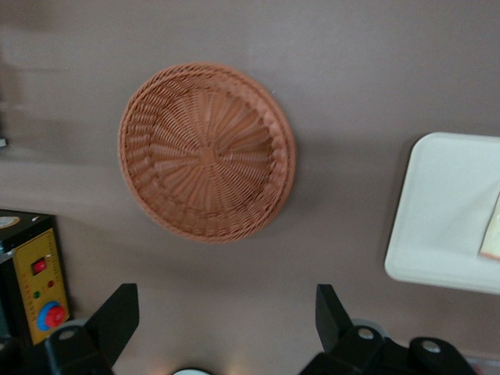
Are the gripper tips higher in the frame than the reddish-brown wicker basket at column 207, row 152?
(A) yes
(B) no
B
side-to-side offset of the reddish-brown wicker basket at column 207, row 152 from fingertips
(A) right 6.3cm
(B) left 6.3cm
B
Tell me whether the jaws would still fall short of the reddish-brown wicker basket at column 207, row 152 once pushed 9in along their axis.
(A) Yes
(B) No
A
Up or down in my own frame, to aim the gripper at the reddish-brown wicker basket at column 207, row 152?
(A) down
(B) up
B
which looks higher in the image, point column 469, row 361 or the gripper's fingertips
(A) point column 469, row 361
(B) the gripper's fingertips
B
